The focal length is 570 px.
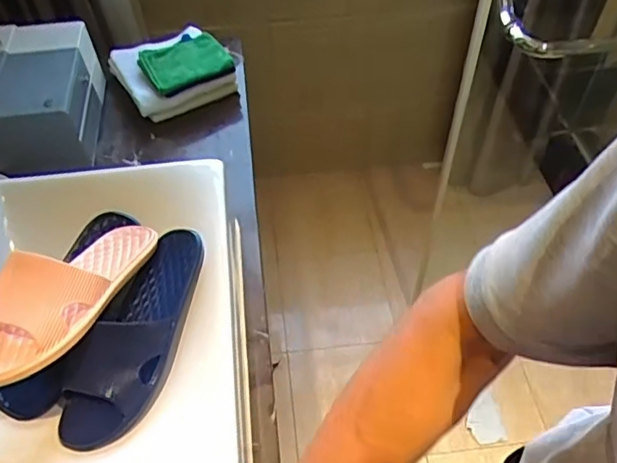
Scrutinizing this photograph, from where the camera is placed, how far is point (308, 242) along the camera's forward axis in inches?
63.53

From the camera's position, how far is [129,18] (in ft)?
3.55

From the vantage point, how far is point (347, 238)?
161.8 cm

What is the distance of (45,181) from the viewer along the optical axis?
705 mm

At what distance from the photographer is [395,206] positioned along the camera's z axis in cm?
162.4

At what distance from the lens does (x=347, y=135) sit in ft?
5.36

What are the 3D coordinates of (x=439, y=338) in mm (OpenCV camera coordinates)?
(90, 73, 388)

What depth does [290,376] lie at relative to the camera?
138.9cm

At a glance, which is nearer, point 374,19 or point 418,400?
point 418,400

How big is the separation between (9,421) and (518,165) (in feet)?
4.45

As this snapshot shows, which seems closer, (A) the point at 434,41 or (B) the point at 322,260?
(A) the point at 434,41

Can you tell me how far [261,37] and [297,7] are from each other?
104 millimetres

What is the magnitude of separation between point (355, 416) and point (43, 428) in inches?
16.85

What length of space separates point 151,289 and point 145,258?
5.5 cm

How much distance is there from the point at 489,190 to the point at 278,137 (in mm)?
623

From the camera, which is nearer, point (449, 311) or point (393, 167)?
point (449, 311)

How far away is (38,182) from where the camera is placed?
707 mm

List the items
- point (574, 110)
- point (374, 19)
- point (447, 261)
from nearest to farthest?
point (374, 19) < point (574, 110) < point (447, 261)

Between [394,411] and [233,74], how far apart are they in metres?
0.70

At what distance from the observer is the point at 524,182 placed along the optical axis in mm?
1628

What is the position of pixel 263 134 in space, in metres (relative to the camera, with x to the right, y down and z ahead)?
(-0.129, -0.277, 1.617)

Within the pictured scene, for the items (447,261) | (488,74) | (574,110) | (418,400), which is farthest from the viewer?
(447,261)

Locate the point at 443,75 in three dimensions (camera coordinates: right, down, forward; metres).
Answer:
(0.326, -0.376, 1.368)
